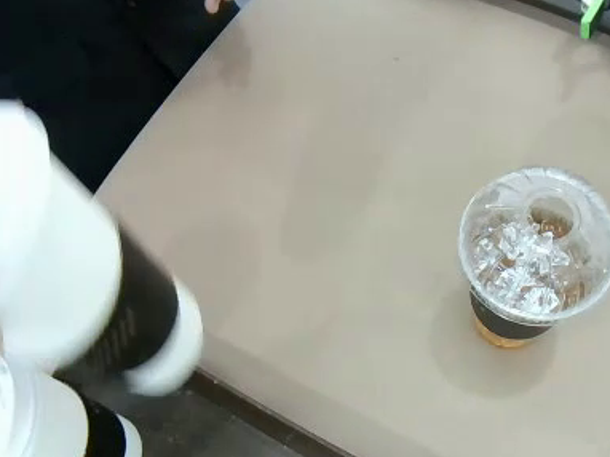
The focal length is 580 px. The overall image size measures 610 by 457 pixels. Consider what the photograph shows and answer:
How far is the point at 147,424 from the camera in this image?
45.2 centimetres

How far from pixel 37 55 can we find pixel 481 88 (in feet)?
1.44

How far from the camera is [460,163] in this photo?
50.0 centimetres

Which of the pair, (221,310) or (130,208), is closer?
(221,310)

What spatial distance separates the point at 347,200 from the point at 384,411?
0.609ft

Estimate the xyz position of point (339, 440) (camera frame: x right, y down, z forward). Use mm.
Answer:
(24, 160, 418)

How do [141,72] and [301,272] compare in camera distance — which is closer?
[301,272]

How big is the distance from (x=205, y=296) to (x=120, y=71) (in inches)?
10.89

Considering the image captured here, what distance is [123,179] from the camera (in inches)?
22.56

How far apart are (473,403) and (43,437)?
302 mm

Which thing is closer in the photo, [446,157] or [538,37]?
[446,157]

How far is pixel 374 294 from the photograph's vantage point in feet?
1.52

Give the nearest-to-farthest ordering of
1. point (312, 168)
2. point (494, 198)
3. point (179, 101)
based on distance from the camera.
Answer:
1. point (494, 198)
2. point (312, 168)
3. point (179, 101)

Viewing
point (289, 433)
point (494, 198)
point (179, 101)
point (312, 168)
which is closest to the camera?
point (494, 198)

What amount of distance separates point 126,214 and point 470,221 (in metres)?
0.36

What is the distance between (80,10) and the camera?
525mm

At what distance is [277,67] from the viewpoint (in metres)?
0.59

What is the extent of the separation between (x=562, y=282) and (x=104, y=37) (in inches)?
19.63

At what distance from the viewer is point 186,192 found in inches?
21.57

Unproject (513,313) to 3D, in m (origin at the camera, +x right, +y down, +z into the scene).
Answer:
(0.109, 0.044, 0.288)

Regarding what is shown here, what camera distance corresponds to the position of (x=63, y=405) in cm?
33.4

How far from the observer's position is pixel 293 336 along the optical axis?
46.3 cm

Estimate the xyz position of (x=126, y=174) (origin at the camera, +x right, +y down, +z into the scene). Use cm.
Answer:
(-18.2, -5.7, 57.5)
